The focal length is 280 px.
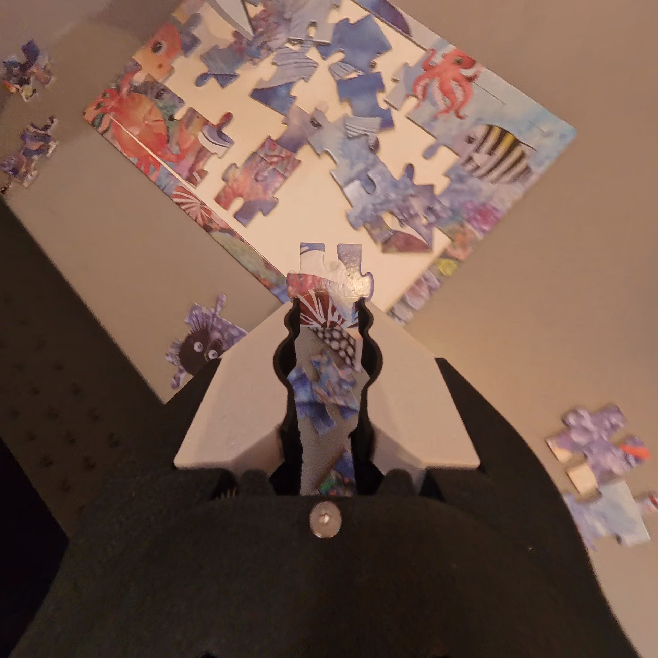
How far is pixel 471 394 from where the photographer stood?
7.9 centimetres

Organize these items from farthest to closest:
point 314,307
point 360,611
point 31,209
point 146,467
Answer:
point 31,209
point 314,307
point 146,467
point 360,611

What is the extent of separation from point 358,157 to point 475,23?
125 mm

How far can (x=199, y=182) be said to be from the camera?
0.21 meters

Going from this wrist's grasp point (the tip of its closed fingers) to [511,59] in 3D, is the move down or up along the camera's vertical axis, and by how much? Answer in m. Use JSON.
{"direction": "up", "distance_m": 0.172}

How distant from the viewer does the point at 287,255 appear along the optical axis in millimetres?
199

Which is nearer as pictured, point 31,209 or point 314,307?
point 314,307

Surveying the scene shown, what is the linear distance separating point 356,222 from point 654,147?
0.19 m

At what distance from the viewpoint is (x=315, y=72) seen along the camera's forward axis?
0.21 m

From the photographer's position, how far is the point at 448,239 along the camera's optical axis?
0.19 m

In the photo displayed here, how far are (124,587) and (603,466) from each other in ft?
0.78

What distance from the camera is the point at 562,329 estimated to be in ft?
0.57

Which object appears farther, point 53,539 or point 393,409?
point 53,539

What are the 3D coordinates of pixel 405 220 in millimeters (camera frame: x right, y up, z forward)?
(53, 75, 191)

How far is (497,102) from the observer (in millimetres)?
190

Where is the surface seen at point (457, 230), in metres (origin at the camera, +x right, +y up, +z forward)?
(0.087, 0.066, 0.187)

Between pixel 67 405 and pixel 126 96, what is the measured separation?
0.24 metres

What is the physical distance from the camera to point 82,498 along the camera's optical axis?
0.588 feet

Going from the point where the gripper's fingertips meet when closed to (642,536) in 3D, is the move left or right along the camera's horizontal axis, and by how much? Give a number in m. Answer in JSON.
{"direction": "right", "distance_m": 0.182}

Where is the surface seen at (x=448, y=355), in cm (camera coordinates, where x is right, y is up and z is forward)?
(7.9, -1.7, 18.2)

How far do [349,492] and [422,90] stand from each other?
0.28 m

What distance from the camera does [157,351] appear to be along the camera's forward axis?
20.4 centimetres

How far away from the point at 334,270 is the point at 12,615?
265mm

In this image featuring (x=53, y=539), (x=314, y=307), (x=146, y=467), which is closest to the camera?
(x=146, y=467)

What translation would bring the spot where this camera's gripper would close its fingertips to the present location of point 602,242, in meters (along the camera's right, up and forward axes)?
(0.174, 0.040, 0.023)

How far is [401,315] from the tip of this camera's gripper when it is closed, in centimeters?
6.0
